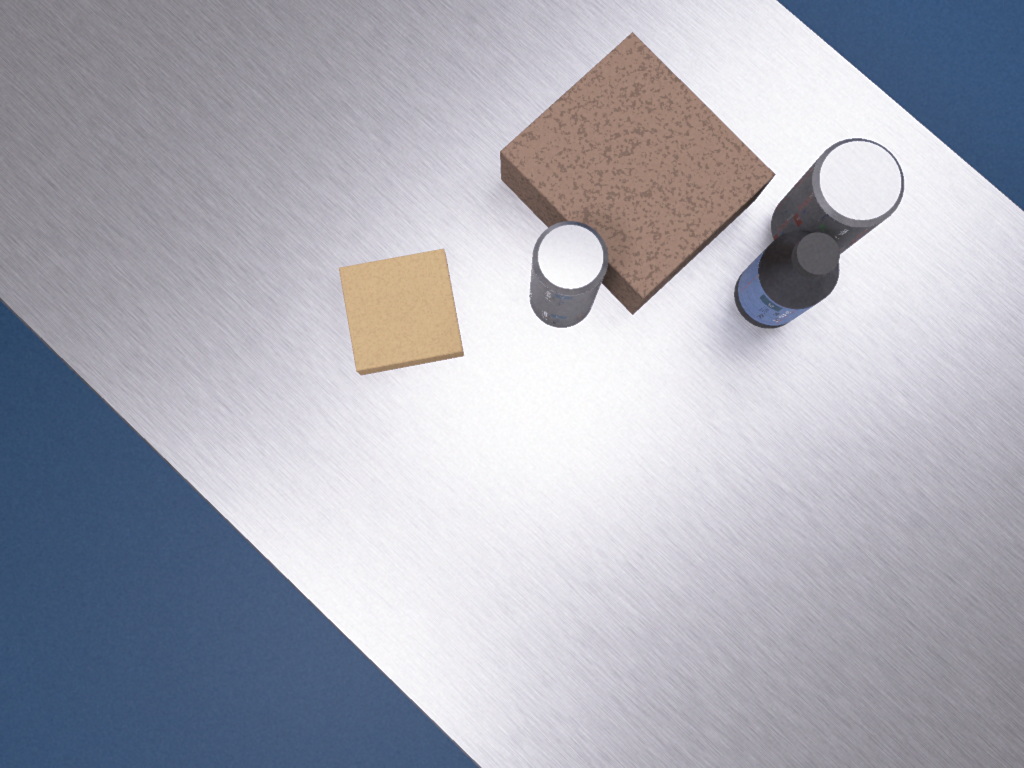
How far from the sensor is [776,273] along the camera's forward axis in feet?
2.322

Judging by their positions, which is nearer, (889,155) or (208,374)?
(889,155)

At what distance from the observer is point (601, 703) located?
2.530ft

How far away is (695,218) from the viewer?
2.463 ft

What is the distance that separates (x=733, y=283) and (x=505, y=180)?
0.207 m

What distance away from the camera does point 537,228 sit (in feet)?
2.687

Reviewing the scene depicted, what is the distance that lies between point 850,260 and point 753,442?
0.570 ft

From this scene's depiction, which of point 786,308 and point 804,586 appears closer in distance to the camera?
point 786,308

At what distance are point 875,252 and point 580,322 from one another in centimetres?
25.3

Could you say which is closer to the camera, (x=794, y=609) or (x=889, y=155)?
(x=889, y=155)

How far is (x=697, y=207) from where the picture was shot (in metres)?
0.752

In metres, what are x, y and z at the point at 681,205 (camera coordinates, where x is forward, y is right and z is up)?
(0.752, 0.130, 0.137)

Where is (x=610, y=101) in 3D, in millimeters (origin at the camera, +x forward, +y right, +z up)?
(762, 77, 220)

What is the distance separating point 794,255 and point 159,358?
50.6 centimetres

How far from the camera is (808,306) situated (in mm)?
722

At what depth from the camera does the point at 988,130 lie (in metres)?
1.713

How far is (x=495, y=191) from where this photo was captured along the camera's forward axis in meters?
0.823
